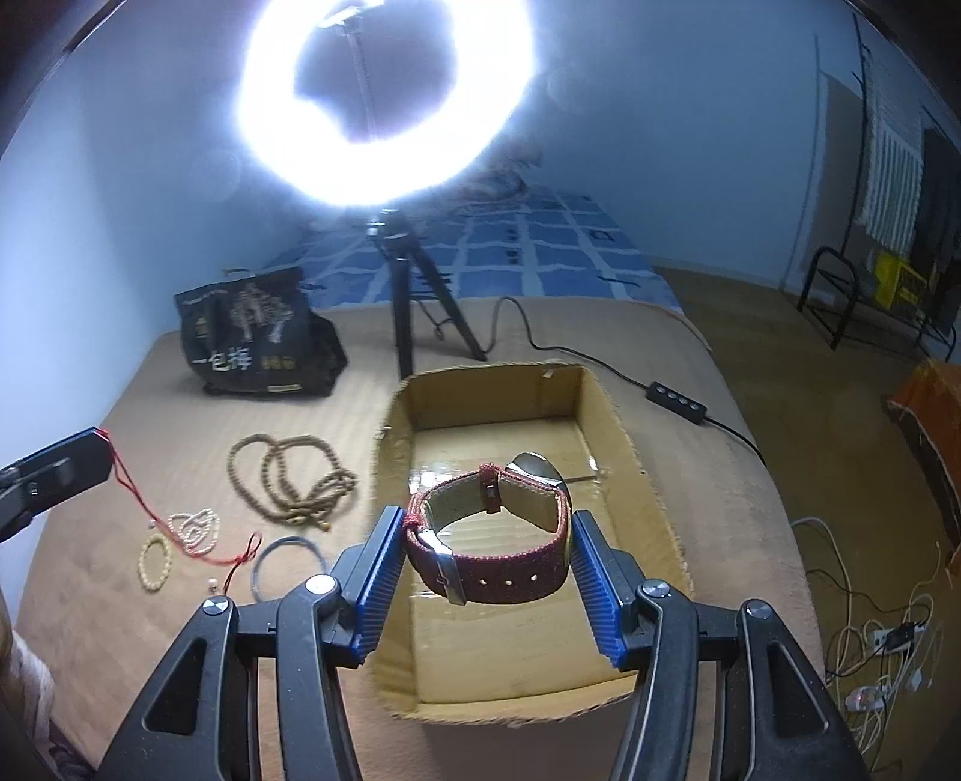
the red-strapped watch @ [532, 489] width across = 0.050 m
viewer distance to the tripod @ [391, 231] = 0.315 m
line length the tripod @ [391, 231] to the red-strapped watch @ [532, 489] = 0.298 m
dist the black bag @ [251, 334] to the box @ [445, 662] = 0.398 m
range to the box @ [445, 662] = 0.200 m
